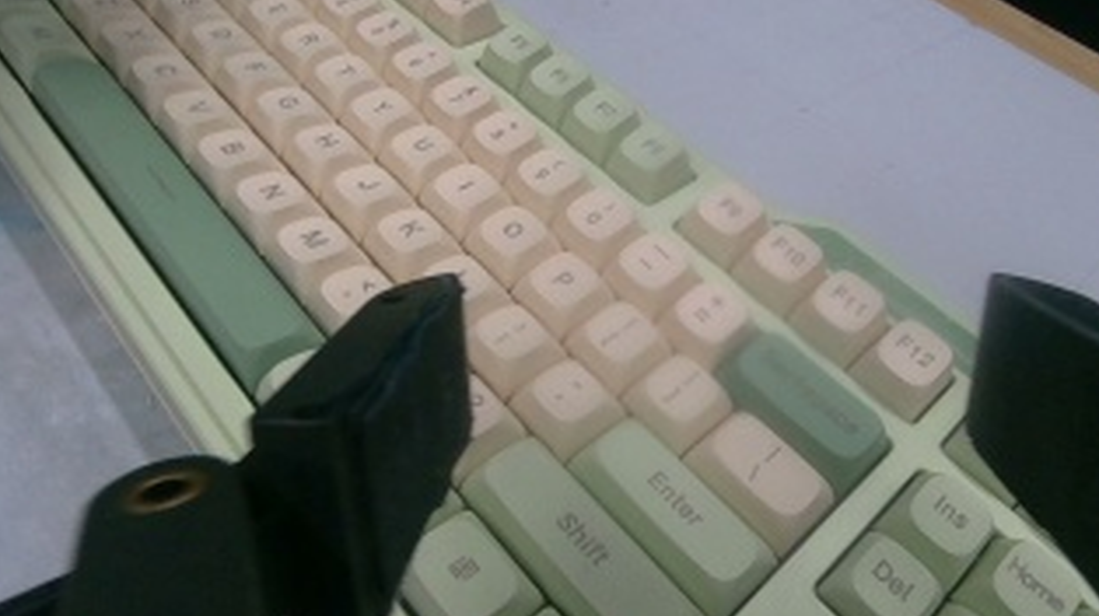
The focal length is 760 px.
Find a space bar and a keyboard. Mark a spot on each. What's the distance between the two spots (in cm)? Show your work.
Space bar: at (250, 320), depth ≈ 15.5 cm
Keyboard: at (299, 131), depth ≈ 19.1 cm
Difference across the image ≈ 4.7 cm
Depth difference = 19.1 - 15.5 = 3.6 cm
Distance = √(difference across the image² + depth difference²) = √(4.7² + 3.6²) = 5.9 cm
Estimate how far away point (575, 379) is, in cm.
15.7
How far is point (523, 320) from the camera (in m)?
0.165
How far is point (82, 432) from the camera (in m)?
0.161
